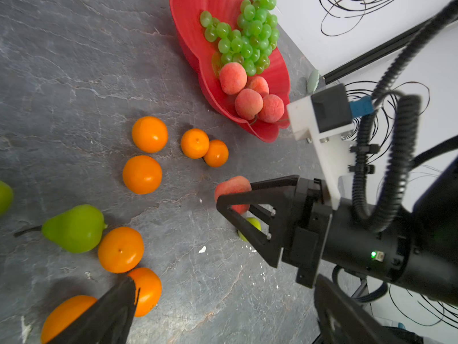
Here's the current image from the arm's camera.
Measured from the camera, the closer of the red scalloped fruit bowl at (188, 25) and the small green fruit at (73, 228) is the small green fruit.
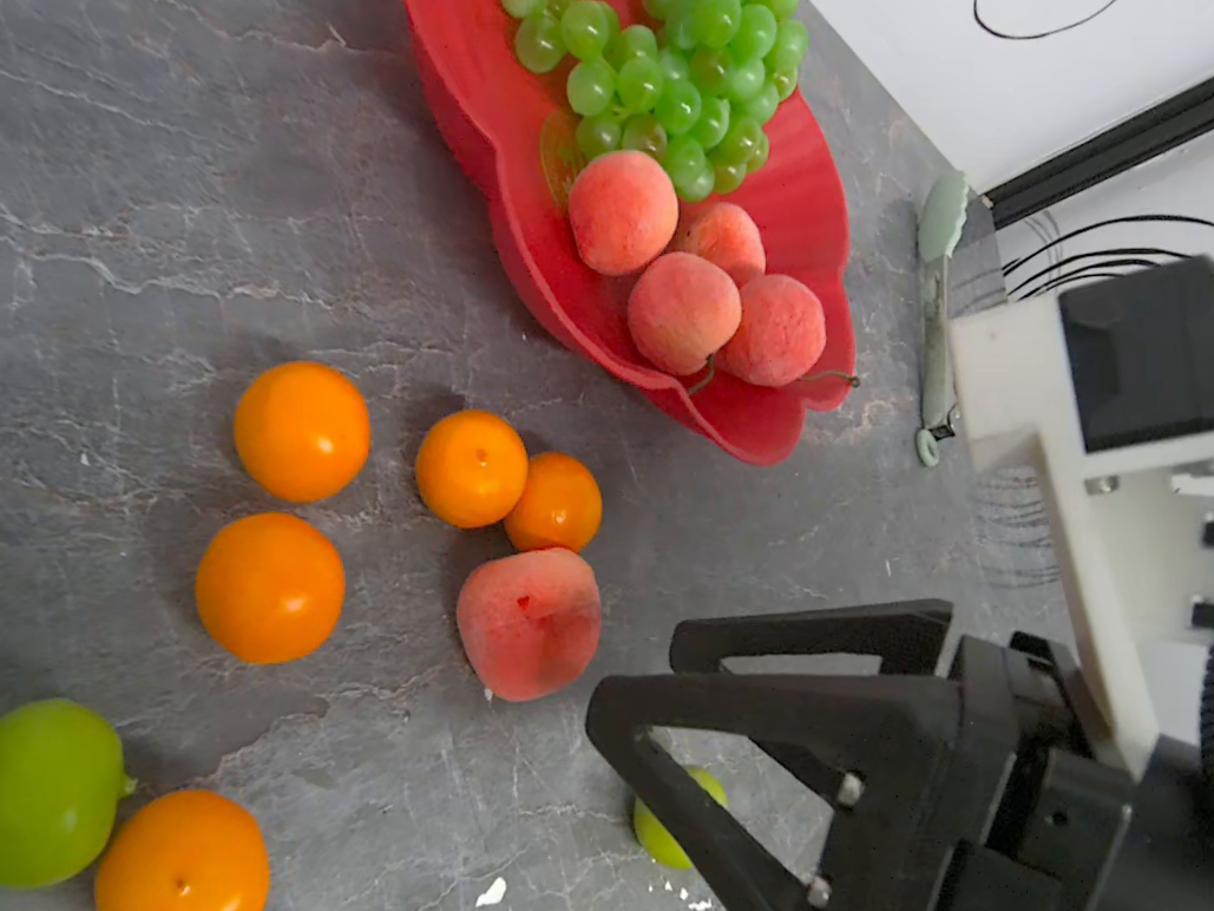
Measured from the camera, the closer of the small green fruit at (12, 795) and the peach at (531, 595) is the small green fruit.
